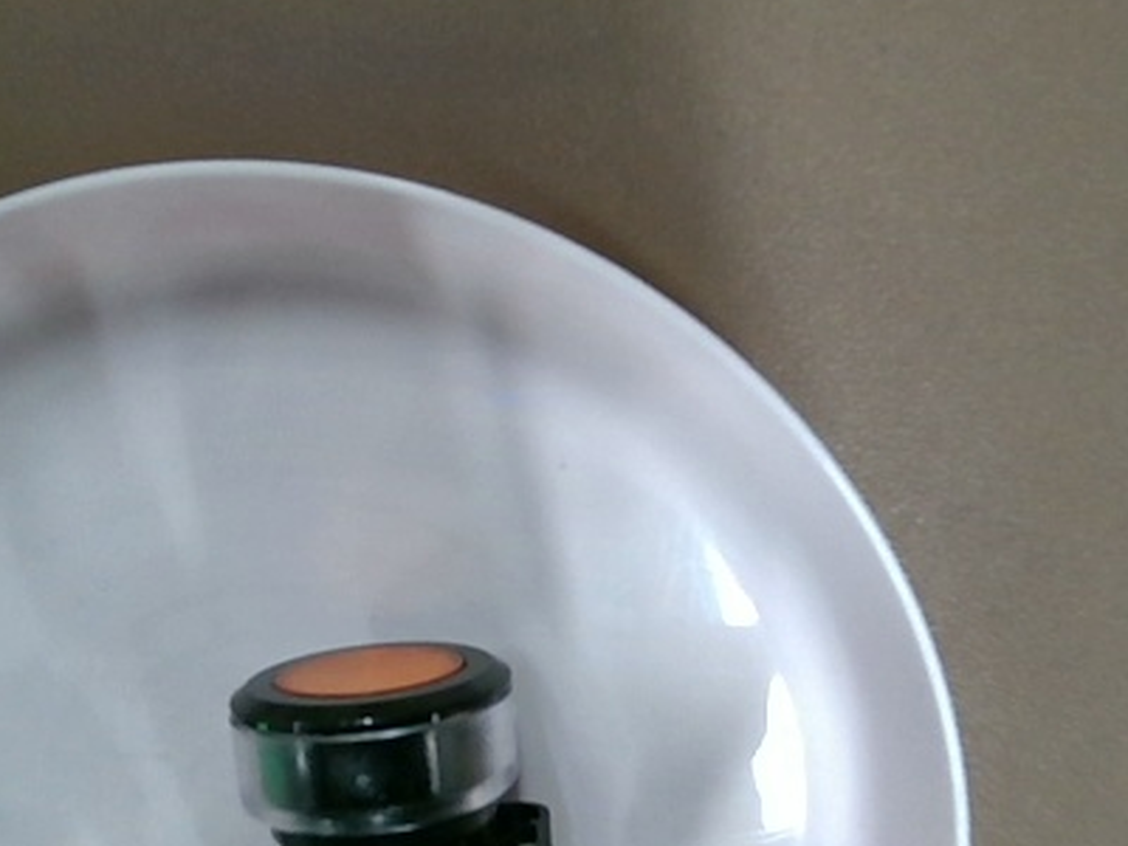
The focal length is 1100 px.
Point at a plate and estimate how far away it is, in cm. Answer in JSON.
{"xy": [421, 382], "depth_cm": 14.5}
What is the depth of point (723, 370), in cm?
12.7
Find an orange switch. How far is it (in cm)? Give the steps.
Location: (373, 745)
Edge pixels: (235, 752), (513, 727)
Size in pixels = √((513 - 235)² + (752 - 727)²) = 279 px
Physical size ≈ 3.3 cm
Distance = focal length × physical size / size in pixels = 1100 × 3.3 / 279 = 13.0 cm
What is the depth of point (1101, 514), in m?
0.146
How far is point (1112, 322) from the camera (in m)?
0.141
